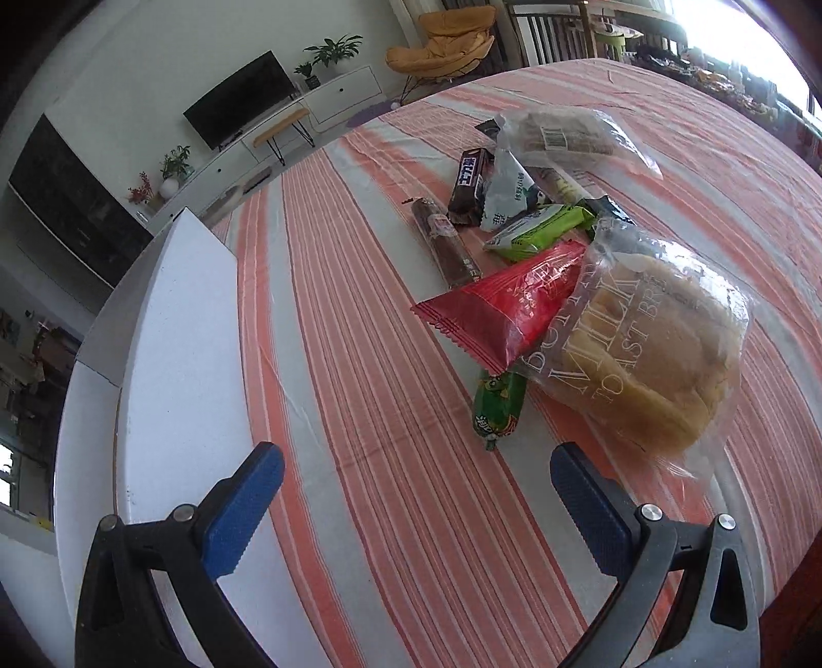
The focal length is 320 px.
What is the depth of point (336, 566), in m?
0.14
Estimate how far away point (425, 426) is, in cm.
16.2
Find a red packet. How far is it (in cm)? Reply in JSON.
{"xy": [509, 309], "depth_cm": 11.2}
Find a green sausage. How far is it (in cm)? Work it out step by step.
Position in the image: (496, 406)
Edges: (472, 404), (519, 416)
Apparent size = √((519 - 472)² + (416 - 404)²) = 49 px
Real size ≈ 2.2 cm
Distance from the camera = focal length · real size / apparent size = 320 · 2.2 / 49 = 14.4 cm
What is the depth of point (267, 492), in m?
0.09
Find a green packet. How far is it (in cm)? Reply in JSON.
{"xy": [545, 229], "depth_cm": 16.3}
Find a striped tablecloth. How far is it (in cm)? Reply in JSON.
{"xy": [360, 411], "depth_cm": 17.9}
